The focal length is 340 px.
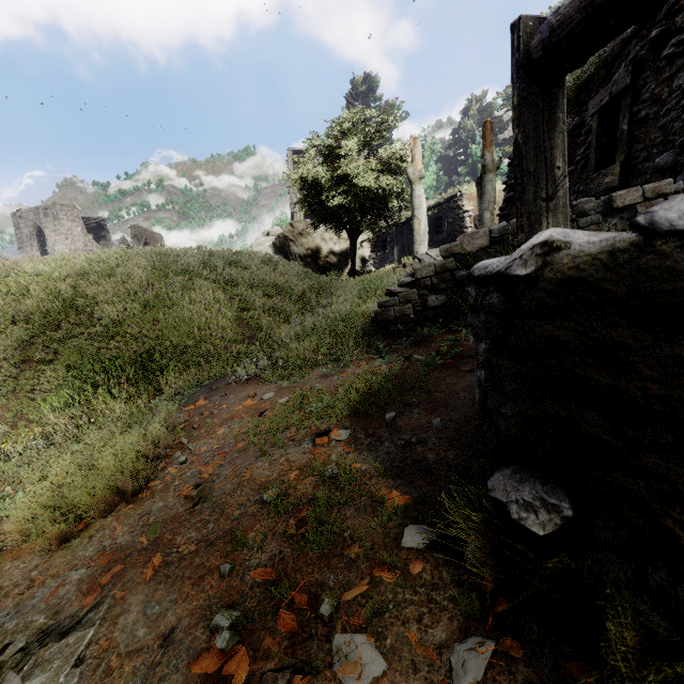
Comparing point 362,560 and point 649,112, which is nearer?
point 362,560

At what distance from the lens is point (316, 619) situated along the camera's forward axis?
1062 mm

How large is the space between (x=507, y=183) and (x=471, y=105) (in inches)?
1185

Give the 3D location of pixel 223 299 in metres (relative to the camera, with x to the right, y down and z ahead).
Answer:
(-2.20, -0.78, 6.36)

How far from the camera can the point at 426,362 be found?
9.02ft

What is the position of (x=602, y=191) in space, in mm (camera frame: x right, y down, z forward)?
(3817, -2202, 5016)

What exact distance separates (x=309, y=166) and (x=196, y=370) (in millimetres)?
11858

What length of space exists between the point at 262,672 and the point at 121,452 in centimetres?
195

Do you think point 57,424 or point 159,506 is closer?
point 159,506

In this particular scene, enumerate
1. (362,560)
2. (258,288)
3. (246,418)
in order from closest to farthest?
(362,560) < (246,418) < (258,288)

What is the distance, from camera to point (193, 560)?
145cm

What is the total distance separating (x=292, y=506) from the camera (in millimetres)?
1558

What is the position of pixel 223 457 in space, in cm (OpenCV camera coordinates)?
(-78, 76, 225)

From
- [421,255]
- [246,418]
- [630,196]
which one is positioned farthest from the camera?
[421,255]

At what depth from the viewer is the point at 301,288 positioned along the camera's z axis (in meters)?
9.05

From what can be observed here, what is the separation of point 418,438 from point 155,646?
1.32m

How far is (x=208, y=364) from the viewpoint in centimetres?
506

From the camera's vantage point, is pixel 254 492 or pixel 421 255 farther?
pixel 421 255

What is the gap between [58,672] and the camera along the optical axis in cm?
115

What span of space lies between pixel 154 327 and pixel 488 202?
5.46 m

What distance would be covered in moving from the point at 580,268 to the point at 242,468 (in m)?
1.96

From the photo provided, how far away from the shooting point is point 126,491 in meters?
2.07

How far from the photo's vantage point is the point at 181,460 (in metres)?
2.34
